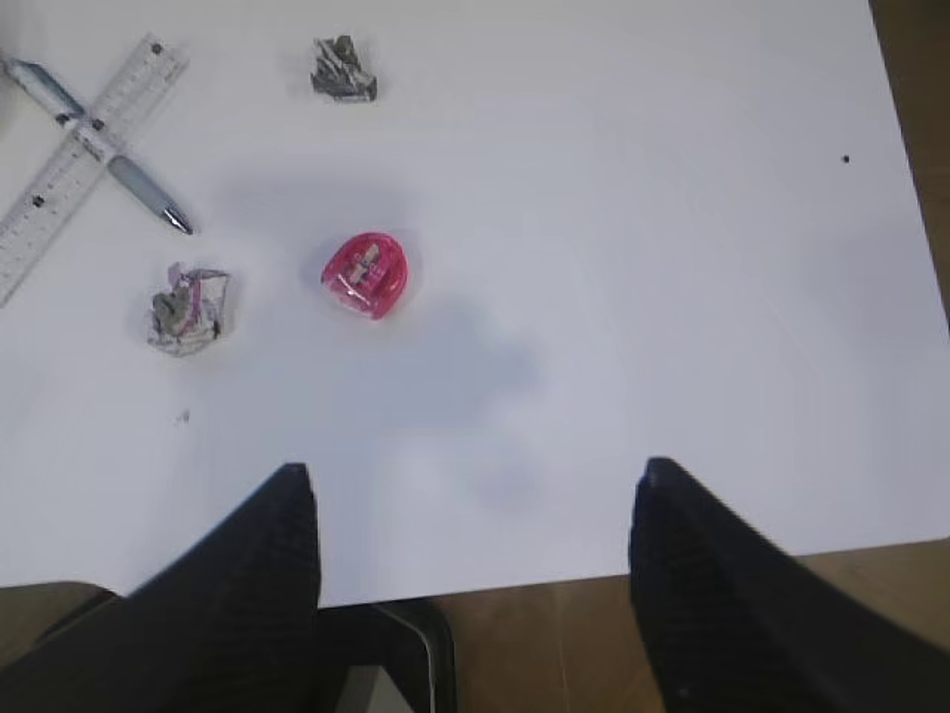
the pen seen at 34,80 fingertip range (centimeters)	38
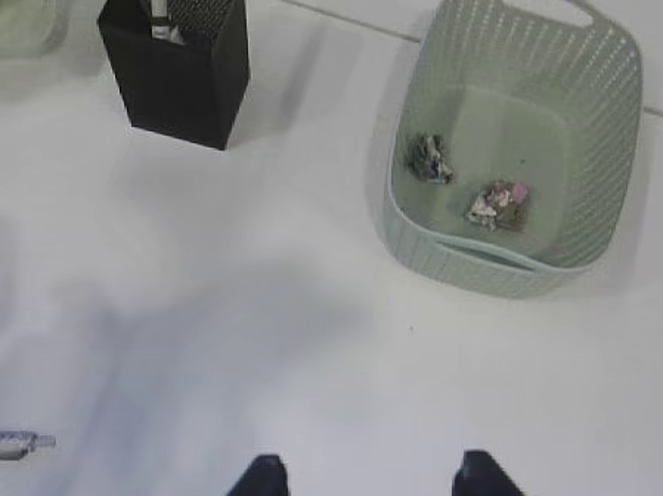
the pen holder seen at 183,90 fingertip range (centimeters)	43
